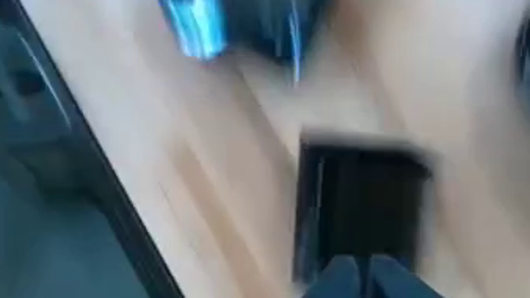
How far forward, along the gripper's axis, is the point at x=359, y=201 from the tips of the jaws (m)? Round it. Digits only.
0.09
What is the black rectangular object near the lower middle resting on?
A light wood-look surface
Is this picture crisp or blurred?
Very blurred
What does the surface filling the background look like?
Pale wood with darker streaks
